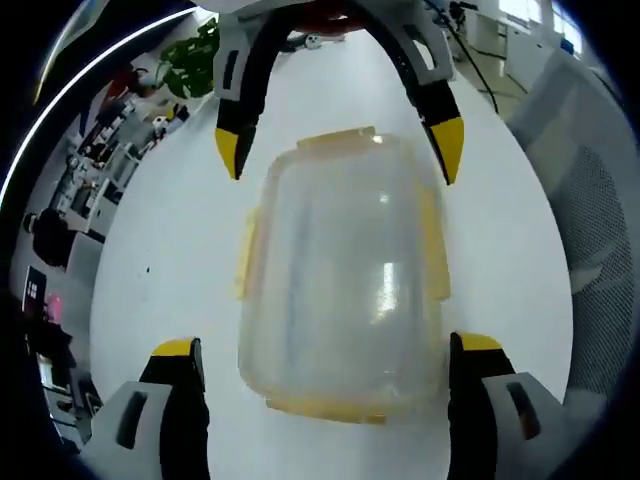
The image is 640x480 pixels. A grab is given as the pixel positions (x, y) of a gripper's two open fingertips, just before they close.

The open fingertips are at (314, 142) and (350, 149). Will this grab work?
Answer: No

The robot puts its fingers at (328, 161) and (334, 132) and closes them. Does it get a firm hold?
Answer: Yes

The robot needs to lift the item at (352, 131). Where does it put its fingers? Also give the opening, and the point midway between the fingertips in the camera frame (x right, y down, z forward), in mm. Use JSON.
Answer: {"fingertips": [[324, 167], [325, 131]], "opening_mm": 68, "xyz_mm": [-1, -114, 243]}

